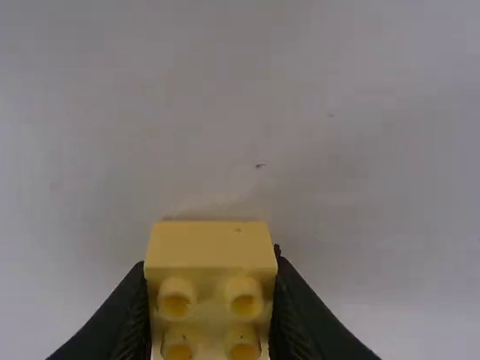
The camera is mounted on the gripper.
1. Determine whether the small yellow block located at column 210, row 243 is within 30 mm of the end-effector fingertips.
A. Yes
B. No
A. Yes
